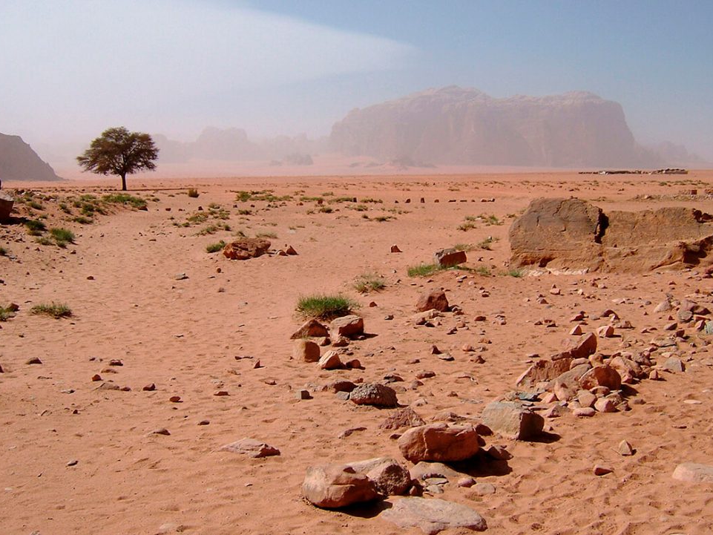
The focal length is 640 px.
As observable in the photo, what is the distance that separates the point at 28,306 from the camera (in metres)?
11.6

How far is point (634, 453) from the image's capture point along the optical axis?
15.5 ft

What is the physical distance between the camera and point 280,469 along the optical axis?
4633 mm

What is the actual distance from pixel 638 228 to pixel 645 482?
32.2 ft

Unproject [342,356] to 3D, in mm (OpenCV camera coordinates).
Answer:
(-176, 1118, 8048)

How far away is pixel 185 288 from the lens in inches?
535

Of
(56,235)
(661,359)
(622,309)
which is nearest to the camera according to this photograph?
(661,359)

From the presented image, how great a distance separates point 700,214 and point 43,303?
12879 millimetres

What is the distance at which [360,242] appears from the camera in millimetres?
19203

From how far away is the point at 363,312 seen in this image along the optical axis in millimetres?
10718

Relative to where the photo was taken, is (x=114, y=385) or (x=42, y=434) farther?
(x=114, y=385)

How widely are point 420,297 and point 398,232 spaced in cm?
1102

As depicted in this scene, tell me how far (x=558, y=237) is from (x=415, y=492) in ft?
34.0

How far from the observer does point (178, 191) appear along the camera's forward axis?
153 feet

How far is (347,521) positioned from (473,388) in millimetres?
3003

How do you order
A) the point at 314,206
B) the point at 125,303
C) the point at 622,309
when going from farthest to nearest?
the point at 314,206
the point at 125,303
the point at 622,309

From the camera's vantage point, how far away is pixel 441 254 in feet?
45.3

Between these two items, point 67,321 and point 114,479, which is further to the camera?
point 67,321

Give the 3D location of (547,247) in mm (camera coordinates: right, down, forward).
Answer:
(4020, -422, 13478)

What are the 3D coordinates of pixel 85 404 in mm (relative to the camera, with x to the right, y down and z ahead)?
(-2692, 1357, 6392)

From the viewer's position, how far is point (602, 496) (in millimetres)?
4101

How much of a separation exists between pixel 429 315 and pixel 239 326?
309cm

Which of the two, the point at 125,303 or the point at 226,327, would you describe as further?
the point at 125,303
